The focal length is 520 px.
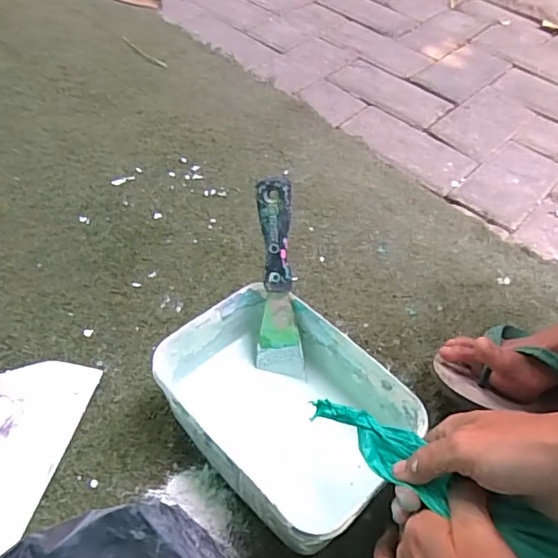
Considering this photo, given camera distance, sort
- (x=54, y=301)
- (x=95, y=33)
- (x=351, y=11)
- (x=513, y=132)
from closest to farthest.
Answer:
(x=54, y=301) < (x=513, y=132) < (x=95, y=33) < (x=351, y=11)

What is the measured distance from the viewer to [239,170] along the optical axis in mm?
698

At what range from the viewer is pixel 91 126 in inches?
29.47

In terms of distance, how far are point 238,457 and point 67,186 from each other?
1.382 feet

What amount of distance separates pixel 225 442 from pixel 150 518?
157mm

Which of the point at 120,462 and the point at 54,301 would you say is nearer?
the point at 120,462

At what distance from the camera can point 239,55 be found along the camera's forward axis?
3.037 feet

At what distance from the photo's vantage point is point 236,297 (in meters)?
0.46

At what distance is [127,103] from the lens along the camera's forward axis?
31.30 inches

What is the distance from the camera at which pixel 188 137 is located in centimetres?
74.0

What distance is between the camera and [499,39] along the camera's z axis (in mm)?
1021

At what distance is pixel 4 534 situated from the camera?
39.7cm

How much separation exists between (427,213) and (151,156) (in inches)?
15.02

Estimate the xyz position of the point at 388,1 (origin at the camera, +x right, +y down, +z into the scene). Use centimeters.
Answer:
(23.6, -59.7, 110.8)

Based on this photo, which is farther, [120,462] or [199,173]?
[199,173]

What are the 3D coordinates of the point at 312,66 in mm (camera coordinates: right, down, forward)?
(60, -377, 917)

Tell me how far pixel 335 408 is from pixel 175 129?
0.54 meters

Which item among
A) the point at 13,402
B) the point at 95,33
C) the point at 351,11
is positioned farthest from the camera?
the point at 351,11

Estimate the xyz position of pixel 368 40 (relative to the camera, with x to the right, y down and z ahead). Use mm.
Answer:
(172, -459, 993)

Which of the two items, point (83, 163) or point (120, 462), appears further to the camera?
point (83, 163)

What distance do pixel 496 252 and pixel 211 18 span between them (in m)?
0.73

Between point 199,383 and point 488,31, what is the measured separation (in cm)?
95.5

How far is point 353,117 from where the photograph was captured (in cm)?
83.7
